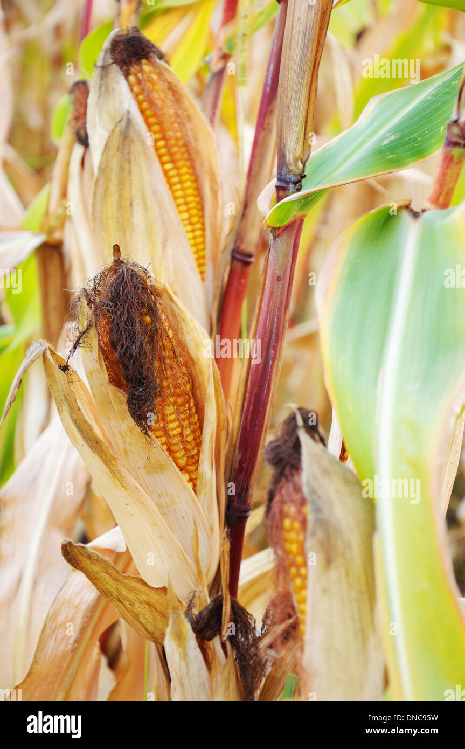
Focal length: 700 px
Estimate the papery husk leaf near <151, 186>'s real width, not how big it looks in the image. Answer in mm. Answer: 76
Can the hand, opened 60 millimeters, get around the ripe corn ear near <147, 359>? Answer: yes
